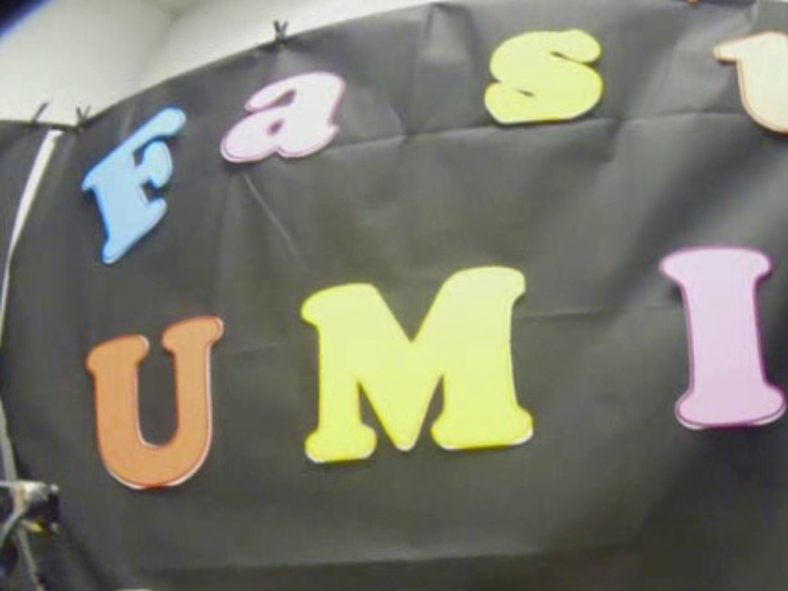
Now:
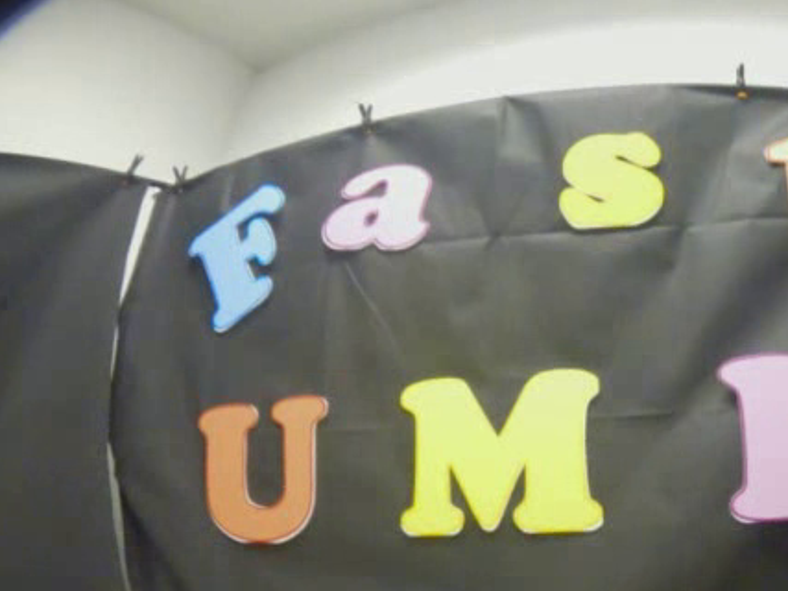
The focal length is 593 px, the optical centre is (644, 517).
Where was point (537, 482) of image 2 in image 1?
[457, 393]
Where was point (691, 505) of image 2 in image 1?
[631, 411]
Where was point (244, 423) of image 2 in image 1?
[134, 356]
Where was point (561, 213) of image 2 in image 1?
[487, 108]
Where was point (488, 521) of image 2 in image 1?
[403, 440]
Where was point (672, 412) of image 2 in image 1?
[609, 310]
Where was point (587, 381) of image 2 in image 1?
[512, 278]
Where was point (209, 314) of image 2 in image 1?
[98, 246]
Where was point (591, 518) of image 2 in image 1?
[519, 429]
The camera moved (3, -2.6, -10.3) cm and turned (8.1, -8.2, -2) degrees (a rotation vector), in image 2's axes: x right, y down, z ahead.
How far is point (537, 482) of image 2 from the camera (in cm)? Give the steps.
Same point in image 1: (457, 393)
Lens distortion: too large to triangulate
Depth by eye ~ 98.6 cm
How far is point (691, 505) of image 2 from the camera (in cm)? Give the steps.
Same point in image 1: (631, 411)
Lens distortion: too large to triangulate
Depth by eye ~ 95.6 cm
